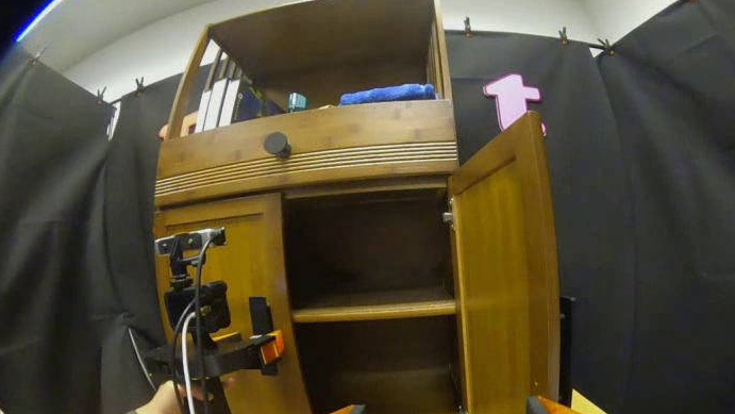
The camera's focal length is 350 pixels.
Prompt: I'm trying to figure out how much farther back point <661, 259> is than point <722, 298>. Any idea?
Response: 221 mm

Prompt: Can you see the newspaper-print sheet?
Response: no

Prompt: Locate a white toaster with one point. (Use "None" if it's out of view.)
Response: None

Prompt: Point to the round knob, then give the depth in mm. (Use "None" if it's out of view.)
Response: <278, 145>, 495 mm

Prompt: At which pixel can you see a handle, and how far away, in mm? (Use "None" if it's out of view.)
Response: <255, 312>, 474 mm

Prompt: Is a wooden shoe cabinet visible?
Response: yes

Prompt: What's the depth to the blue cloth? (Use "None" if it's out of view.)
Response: 565 mm

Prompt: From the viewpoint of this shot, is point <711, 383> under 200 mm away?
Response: no

